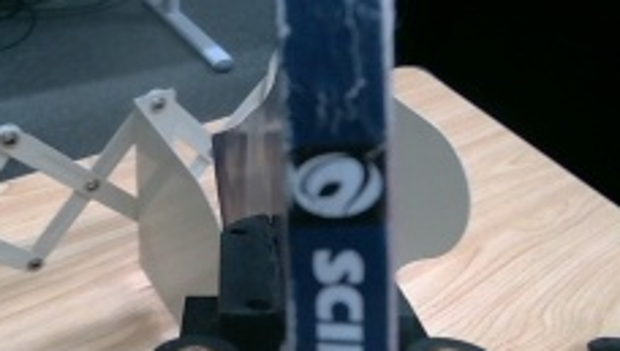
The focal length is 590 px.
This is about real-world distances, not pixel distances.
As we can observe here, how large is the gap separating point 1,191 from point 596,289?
46.9 cm

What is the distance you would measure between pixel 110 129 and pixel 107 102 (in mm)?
122

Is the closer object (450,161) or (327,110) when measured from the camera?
(327,110)

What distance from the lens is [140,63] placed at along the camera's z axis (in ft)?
5.775

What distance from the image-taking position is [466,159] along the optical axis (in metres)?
0.584

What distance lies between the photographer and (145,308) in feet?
1.242

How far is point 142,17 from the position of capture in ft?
6.466

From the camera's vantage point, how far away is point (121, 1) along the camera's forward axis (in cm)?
202.9

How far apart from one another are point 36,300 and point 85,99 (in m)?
1.320

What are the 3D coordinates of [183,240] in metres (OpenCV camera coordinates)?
(-0.066, 0.034, 0.299)

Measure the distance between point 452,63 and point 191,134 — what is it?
1328 millimetres

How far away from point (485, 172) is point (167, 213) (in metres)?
0.356

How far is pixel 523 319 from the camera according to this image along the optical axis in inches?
17.50

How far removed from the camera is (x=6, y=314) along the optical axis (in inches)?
13.83

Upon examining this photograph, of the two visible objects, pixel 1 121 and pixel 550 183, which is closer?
pixel 550 183

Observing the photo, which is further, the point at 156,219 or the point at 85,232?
the point at 85,232

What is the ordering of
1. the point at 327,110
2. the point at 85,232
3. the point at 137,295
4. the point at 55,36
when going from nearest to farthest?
the point at 327,110 < the point at 137,295 < the point at 85,232 < the point at 55,36

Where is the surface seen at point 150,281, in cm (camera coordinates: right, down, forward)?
(-10.4, 6.9, 37.3)

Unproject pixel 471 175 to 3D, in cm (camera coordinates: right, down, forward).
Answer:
(14.5, 0.1, 56.6)

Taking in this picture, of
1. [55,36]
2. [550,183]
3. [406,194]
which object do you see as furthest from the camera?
[55,36]

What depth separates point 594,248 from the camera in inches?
20.50

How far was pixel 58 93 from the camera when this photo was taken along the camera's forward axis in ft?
5.149
